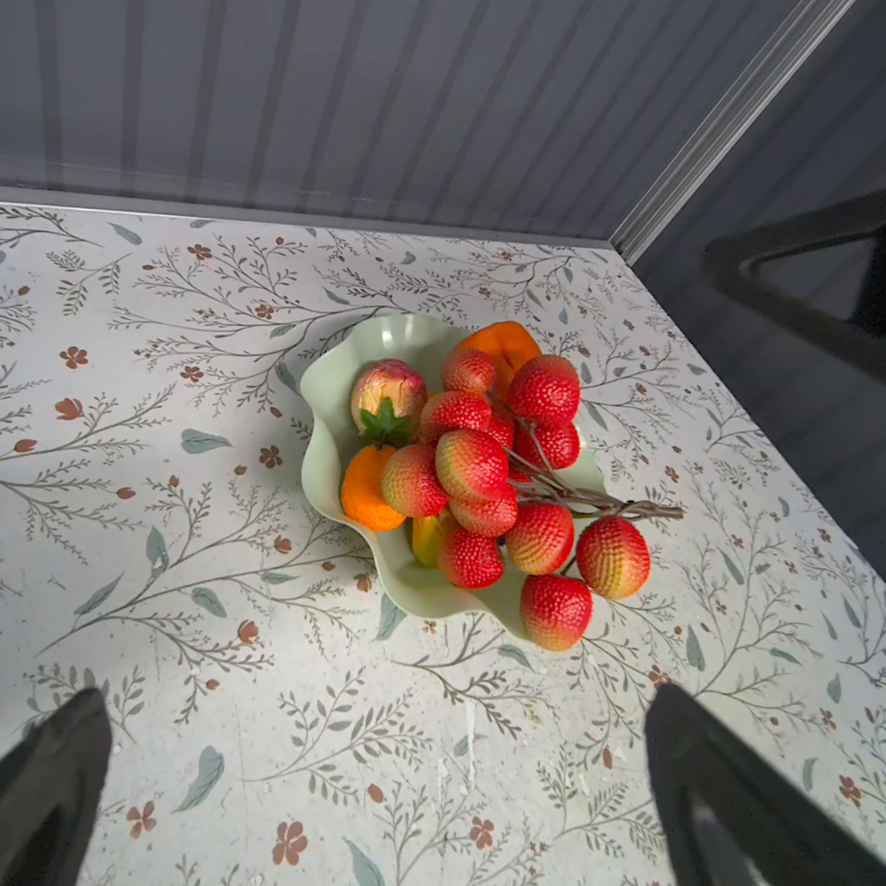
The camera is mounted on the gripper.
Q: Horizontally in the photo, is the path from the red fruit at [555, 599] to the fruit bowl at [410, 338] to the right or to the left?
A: left
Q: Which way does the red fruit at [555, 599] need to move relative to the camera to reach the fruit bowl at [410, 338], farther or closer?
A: farther
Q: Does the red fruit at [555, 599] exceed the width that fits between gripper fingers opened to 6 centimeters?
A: no
